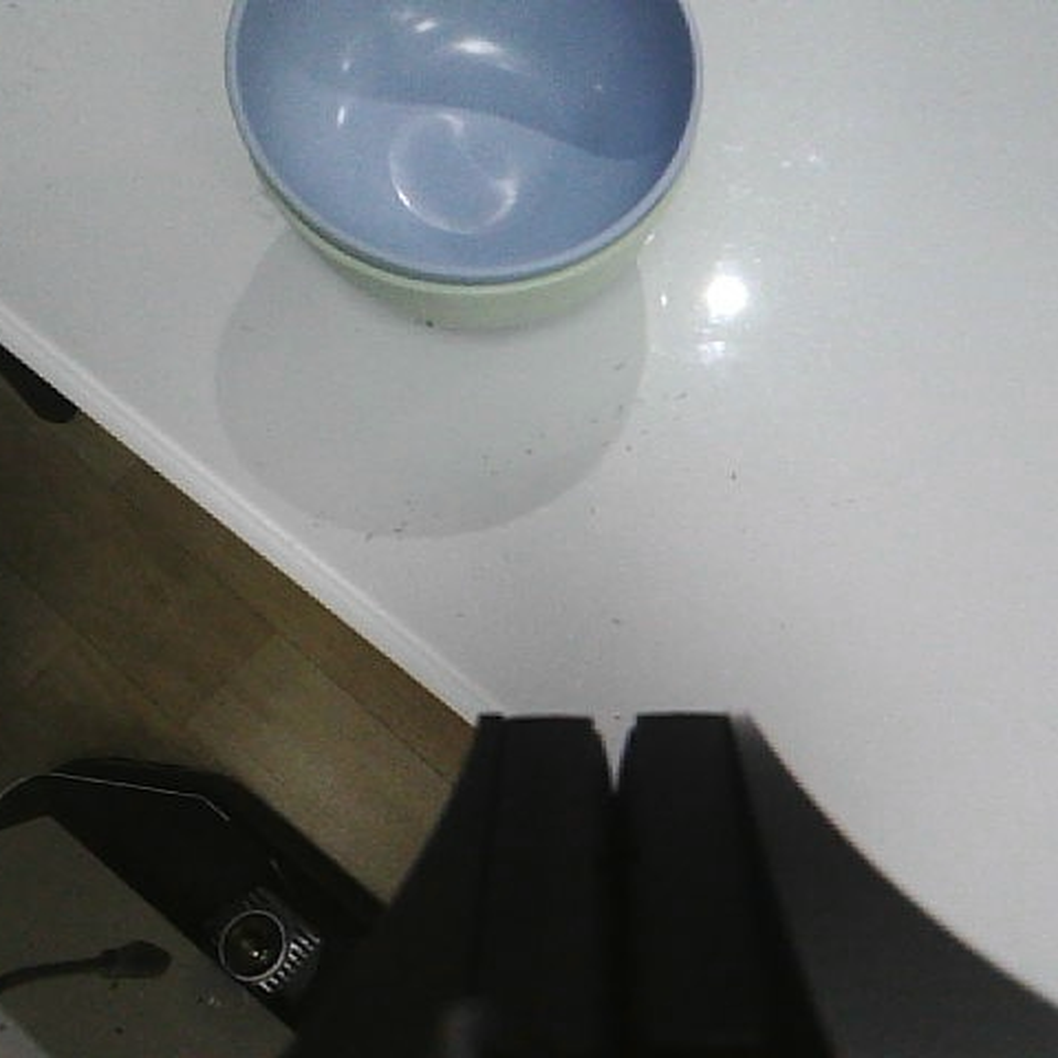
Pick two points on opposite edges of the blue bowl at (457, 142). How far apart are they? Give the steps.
Actual size ≈ 12.3 cm
Edge pixels: (245, 142), (688, 142)
Size in pixels = 688 − 245 = 443 px
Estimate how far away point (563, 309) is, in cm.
34.1
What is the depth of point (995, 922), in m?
0.302
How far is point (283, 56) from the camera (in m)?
0.328
